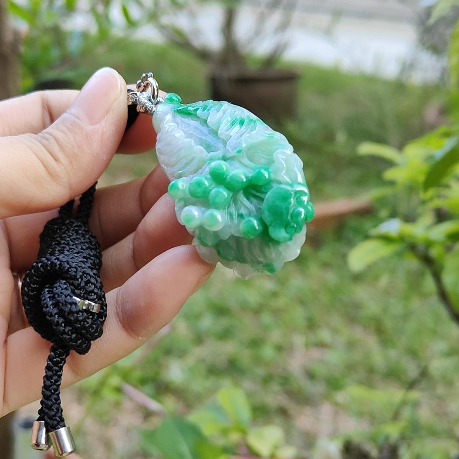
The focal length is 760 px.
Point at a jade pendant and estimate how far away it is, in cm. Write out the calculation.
Position in the image: (233, 184)
Edge pixels: (171, 93), (286, 261)
Span in pixels = √((286 − 171)² + (261 − 93)²) = 204 px
Actual span ≈ 6.3 cm
Depth = focal length × actual span / span in pixels = 760 × 6.3 / 204 = 23.5 cm
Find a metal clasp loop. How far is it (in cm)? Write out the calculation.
Position in the image: (145, 94)
Edge pixels: (142, 112), (149, 72)
Span in pixels = √((149 − 142)² + (112 − 72)²) = 41 px
Actual span ≈ 1.4 cm
Depth = focal length × actual span / span in pixels = 760 × 1.4 / 41 = 26.0 cm
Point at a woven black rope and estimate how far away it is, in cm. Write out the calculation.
Position in the image: (60, 289)
Edge pixels: (46, 429), (129, 105)
Span in pixels = √((129 − 46)² + (429 − 105)²) = 334 px
Actual span ≈ 10.2 cm
Depth = focal length × actual span / span in pixels = 760 × 10.2 / 334 = 23.2 cm
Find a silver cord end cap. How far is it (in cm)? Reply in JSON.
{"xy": [40, 436], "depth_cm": 22.5}
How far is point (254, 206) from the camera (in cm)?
23.7
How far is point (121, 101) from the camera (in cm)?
25.1
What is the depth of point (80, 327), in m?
0.226
